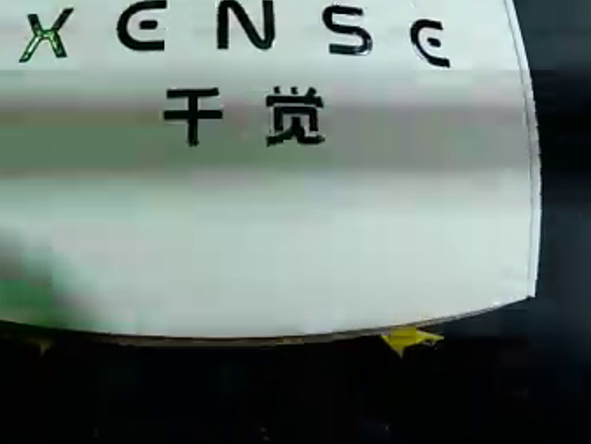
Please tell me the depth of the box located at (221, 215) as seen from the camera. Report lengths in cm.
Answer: 7.8 cm or so.
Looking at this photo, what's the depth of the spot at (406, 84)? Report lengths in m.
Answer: Depth: 0.087 m.
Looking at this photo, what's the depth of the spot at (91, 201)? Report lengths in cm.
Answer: Roughly 7.1 cm.
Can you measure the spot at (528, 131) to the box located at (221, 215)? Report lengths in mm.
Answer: Looks like 96 mm.
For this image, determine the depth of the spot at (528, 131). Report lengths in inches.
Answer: It's 3.8 in away.
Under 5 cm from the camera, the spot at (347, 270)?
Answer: no
